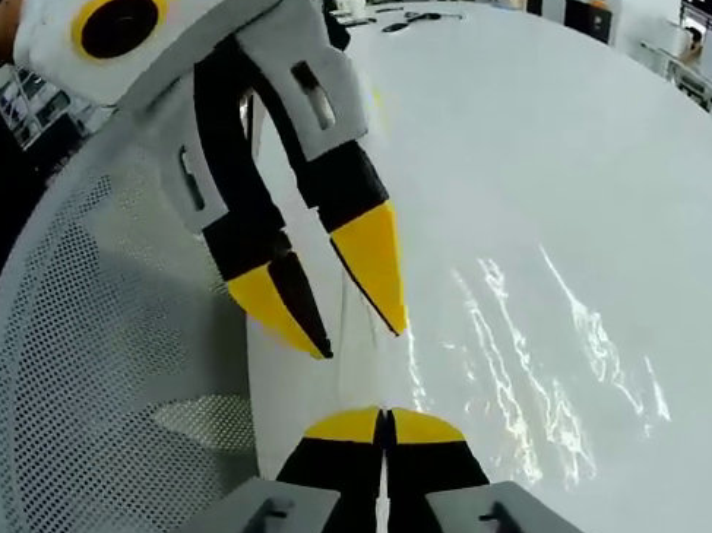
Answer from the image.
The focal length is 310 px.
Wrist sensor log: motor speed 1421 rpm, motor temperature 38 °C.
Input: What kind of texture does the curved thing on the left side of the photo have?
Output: It has a mesh texture full of tiny holes.
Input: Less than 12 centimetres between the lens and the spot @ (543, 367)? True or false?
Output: false
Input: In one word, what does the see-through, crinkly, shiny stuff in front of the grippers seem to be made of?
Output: Plastic
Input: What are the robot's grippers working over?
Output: They are working over a white tabletop.
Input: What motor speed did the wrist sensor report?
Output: The reported motor speed was 1421 rpm.
